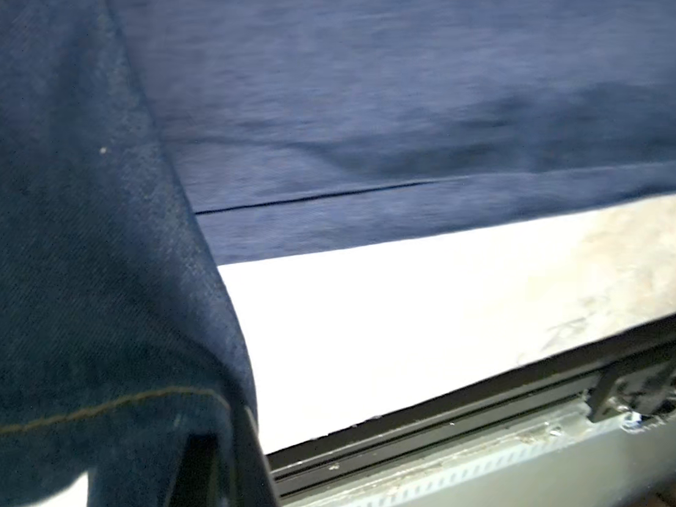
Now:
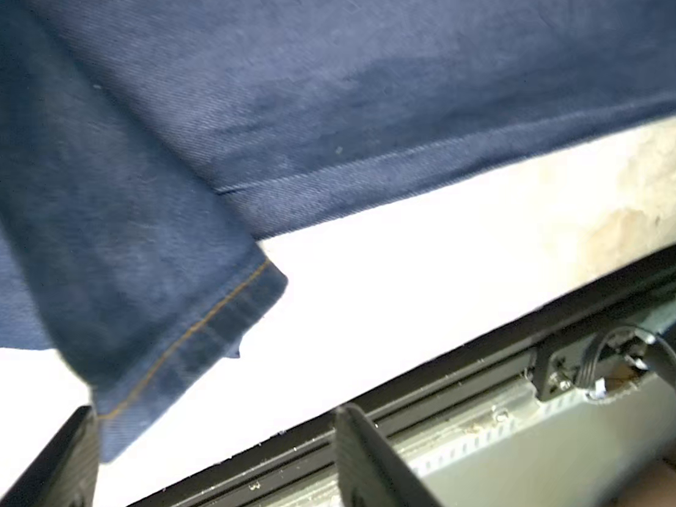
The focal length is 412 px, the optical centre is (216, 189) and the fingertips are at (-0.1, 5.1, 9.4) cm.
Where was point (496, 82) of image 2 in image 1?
out of view
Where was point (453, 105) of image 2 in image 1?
[654, 133]
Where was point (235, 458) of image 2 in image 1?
[327, 437]
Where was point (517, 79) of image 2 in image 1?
out of view
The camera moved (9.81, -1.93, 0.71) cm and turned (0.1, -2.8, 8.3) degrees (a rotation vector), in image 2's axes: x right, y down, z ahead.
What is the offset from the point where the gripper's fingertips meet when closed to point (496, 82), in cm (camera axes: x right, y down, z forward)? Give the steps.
Match in image 1: out of view, so can't triangulate
Depth ≈ 15.7 cm
Right of the camera ≈ 10.7 cm
Down from the camera ≈ -3.9 cm
Offset = (right, down, depth) - fingertips = (10.7, -3.9, 15.7) - (-0.1, 5.1, 9.4) = (10.8, -9.0, 6.3) cm
If I closed now, would that point be between the fingertips? no
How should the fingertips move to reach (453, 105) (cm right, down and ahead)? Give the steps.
Match in image 1: (654, 133)
Lens distortion: small
With the camera's turn undone = (654, 133) rotated by (-0.1, 2.8, -8.3) degrees = (685, 63)
Parallax in x = 685 - 453 = 232 px
Pixels from centre = 685 - 216 = 469 px
Depth = (focal length × move right - pixels from centre × move ahead) / parallax = (412 × 9.81 - 469 × 0.71) / 232 = (4041.72 - 332.99) / 232 = 3708.73 / 232 = 16.0 cm
Right of the camera ≈ 9.2 cm
Down from the camera ≈ -3.1 cm
Offset = (right, down, depth) - fingertips = (9.2, -3.1, 16.0) - (-0.1, 5.1, 9.4) = (9.3, -8.2, 6.6) cm
If I closed now, would that point be between the fingertips? no
